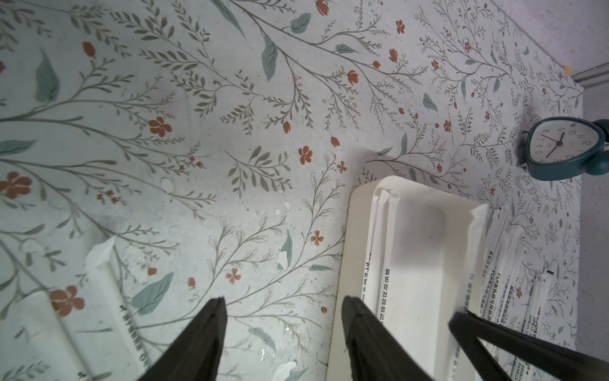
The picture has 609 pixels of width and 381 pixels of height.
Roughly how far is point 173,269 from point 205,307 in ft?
0.323

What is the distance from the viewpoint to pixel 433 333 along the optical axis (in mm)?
268

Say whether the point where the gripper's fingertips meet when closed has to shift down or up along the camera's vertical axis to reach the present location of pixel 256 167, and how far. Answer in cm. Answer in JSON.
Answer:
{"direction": "up", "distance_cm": 6.8}

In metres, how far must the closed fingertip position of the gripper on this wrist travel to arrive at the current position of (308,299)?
0.125

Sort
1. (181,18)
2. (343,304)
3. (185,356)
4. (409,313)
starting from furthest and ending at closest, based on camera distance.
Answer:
(409,313)
(181,18)
(343,304)
(185,356)

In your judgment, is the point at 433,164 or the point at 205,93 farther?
the point at 433,164

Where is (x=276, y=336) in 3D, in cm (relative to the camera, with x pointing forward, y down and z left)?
(19.4, 12.6, 1.4)

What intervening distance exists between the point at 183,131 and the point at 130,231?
79mm

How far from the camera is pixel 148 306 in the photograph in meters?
0.156

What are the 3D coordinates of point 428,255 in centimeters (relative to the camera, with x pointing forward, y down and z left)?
(26.3, 7.7, -16.8)

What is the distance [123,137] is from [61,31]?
69 millimetres

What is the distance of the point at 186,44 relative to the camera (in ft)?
0.559

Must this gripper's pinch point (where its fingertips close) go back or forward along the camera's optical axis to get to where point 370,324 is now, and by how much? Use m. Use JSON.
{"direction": "back", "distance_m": 0.022}

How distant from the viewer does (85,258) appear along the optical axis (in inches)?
5.58

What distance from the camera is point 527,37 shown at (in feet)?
1.304

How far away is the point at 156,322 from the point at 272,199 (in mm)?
123

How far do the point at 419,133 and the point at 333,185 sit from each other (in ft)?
0.491

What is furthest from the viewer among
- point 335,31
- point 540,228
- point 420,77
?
point 540,228

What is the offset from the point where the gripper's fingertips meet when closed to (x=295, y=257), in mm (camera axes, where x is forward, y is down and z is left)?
(108, 11, -2)

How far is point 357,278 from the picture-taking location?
201mm

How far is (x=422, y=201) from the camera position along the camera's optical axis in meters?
0.255

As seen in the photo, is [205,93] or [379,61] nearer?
[205,93]

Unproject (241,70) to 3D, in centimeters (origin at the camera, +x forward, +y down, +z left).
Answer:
(18.7, -9.7, 4.5)

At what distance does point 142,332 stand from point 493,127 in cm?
51.7

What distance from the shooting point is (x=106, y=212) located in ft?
0.484

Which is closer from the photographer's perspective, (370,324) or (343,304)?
(370,324)

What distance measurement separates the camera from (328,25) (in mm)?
225
